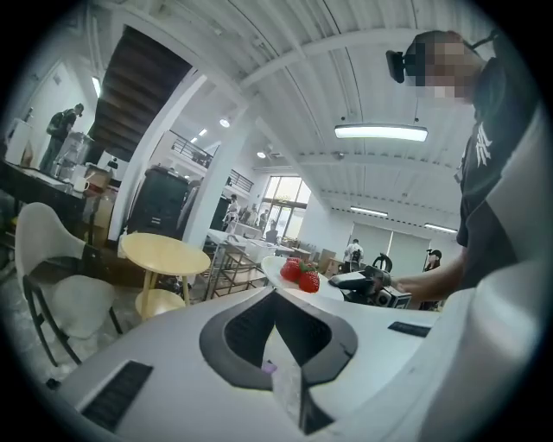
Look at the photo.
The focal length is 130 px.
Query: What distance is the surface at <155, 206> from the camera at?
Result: 1.15 m
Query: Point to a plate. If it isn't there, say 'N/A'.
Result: <328, 292>
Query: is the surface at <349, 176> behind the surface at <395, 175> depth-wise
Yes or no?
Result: yes
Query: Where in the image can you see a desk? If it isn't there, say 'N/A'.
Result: <164, 253>
